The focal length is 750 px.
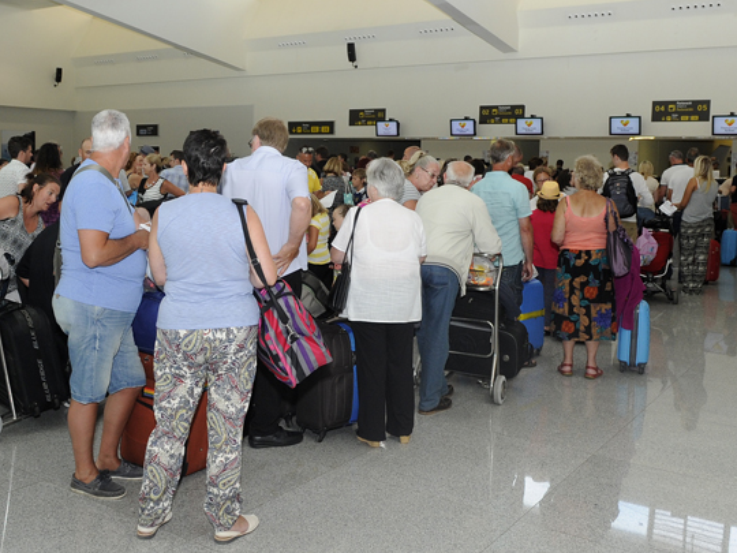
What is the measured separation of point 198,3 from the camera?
16657 mm

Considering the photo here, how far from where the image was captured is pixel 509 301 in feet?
16.7

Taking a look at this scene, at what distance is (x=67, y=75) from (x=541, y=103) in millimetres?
14219

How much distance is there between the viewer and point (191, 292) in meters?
2.84

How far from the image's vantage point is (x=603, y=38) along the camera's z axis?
14324 millimetres

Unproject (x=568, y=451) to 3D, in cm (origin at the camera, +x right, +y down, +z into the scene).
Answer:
(110, 96, 413)

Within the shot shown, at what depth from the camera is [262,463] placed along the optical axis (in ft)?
12.8

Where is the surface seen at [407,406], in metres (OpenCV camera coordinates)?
(0.22, 0.72, 4.16)

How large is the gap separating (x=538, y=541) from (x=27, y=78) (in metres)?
21.4

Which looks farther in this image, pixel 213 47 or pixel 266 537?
pixel 213 47

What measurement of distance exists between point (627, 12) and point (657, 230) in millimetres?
6774

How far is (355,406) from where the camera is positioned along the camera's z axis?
4312mm

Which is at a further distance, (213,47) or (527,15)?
(213,47)

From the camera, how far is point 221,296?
9.39 feet

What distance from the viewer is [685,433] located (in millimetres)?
4427

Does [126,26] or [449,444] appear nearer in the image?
[449,444]

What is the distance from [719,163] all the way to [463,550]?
1674 centimetres

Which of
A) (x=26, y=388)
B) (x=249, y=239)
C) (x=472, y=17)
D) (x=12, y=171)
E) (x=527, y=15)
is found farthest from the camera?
(x=527, y=15)

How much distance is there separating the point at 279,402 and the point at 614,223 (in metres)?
2.76

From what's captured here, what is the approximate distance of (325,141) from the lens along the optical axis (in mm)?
18599

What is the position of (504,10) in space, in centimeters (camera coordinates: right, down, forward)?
(258, -507, 1405)

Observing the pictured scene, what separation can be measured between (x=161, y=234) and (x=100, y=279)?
0.52 meters

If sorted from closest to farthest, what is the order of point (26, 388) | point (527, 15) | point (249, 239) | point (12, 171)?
point (249, 239)
point (26, 388)
point (12, 171)
point (527, 15)
